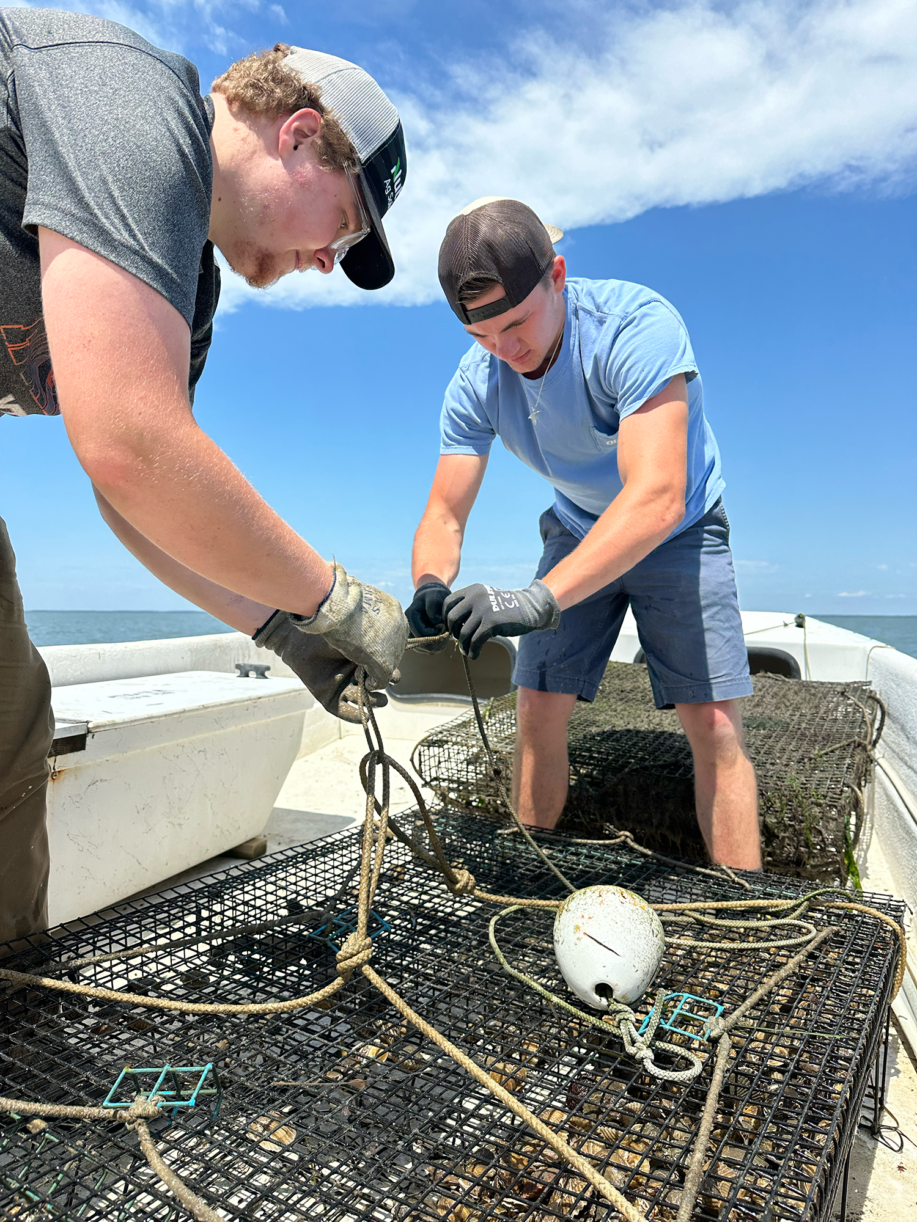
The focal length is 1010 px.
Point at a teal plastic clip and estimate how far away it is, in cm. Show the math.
Pixel: (167, 1086)
Opposite edges: (111, 1087), (221, 1086)
Span in the image = √((221 − 111)² + (1087 − 1086)²) = 110 px
True span ≈ 9.0 cm
Distance = focal length × true span ÷ span in the image = 1010 × 9.0 ÷ 110 = 82.6 cm
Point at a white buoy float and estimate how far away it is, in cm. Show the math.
Pixel: (607, 944)
Opposite edges: (594, 887), (625, 1004)
Span in the image = √((625 − 594)² + (1004 − 887)²) = 121 px
True span ≈ 11.5 cm
Distance = focal length × true span ÷ span in the image = 1010 × 11.5 ÷ 121 = 96.0 cm
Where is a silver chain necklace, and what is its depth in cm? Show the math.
Pixel: (541, 386)
Opposite edges: (528, 417), (561, 327)
Span in the image = √((561 − 528)² + (417 − 327)²) = 96 px
True span ≈ 14.0 cm
Distance = focal length × true span ÷ span in the image = 1010 × 14.0 ÷ 96 = 147.3 cm
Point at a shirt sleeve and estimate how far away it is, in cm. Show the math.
Pixel: (118, 160)
Opposite edges: (57, 45), (192, 321)
Span in the image = √((192 − 57)² + (321 − 45)²) = 307 px
True span ≈ 22.5 cm
Distance = focal length × true span ÷ span in the image = 1010 × 22.5 ÷ 307 = 74.0 cm
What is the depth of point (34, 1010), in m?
0.927
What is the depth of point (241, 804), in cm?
184.5
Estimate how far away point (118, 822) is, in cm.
155.6
